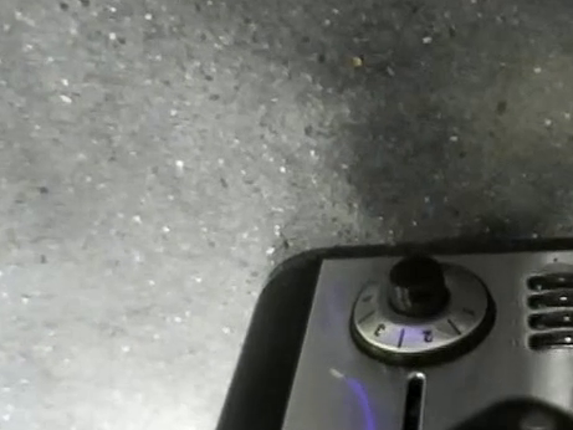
1. Judging from the image, how far is point <282, 85> from point <144, 20>, in cm?
The distance of point <282, 85> from point <144, 20> is about 4.9cm.
2. Give the depth of point <144, 20> relative to the camera. Measure in cm.
Point <144, 20> appears at a camera distance of 32.7cm.
3. In three-dimensional space, how far apart are point <564, 250> and point <287, 185>, in cm?
A straight line from point <564, 250> to point <287, 185> would be 11.0cm long.
4. Give me the depth of point <554, 286>. Measure in cm.
Judging by eye, point <554, 286> is 32.4cm from the camera.
5. Is point <18, 344> nearer to the camera than point <282, 85>, or the other way round?
Point <282, 85> and point <18, 344> differ in depth, and the closer of them is point <282, 85>.
6. How far away does point <262, 233> sit from the point where this was shot, in cm?
From the lens, point <262, 233> is about 37.7cm away.
7. From where this photo was taken, how far away is point <564, 250>, in cm?
The camera is separated from point <564, 250> by 34.0cm.
8. What is the depth value of point <287, 185>, in cm?
Measured from the camera, point <287, 185> is 35.9cm away.
